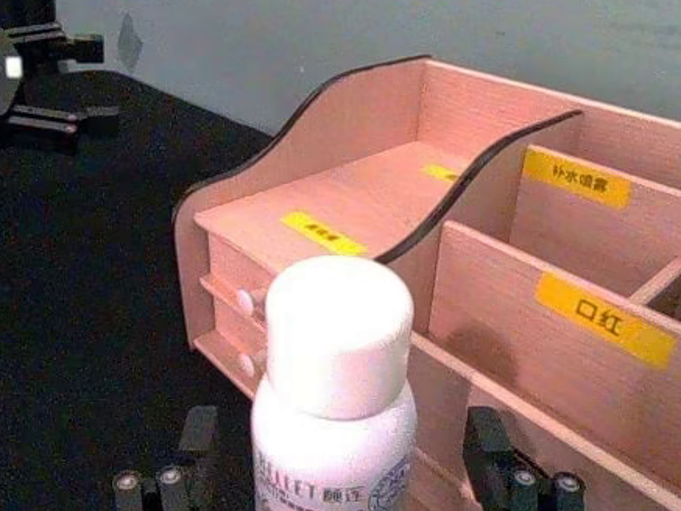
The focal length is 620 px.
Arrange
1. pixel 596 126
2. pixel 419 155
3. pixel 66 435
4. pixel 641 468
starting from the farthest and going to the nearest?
pixel 419 155 → pixel 596 126 → pixel 66 435 → pixel 641 468

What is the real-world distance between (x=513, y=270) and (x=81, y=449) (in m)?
0.21

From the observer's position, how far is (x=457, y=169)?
1.217 ft

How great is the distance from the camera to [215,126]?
658mm

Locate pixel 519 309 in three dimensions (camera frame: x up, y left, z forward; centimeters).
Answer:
(-2.1, -7.2, 25.0)

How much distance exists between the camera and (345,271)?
152 millimetres

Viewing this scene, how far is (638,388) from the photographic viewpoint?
0.732ft

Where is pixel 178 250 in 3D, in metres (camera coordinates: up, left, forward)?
(0.003, 0.083, 0.310)

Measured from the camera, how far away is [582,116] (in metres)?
0.32

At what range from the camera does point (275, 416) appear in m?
0.15

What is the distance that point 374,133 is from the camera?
0.38 meters

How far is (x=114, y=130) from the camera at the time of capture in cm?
35.3

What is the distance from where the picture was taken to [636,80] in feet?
1.24

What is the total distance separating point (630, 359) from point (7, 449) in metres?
0.27

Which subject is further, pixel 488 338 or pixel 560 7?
pixel 560 7

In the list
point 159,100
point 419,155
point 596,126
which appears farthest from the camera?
point 159,100

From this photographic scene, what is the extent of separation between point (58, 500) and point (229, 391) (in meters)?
0.09

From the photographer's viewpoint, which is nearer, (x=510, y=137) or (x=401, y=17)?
(x=510, y=137)

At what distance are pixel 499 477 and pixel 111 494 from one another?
185mm

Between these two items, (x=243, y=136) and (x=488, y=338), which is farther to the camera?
(x=243, y=136)

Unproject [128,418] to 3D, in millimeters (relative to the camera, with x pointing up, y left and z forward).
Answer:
(-79, 104, 298)

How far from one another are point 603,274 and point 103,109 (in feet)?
0.93

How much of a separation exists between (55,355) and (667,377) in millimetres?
294
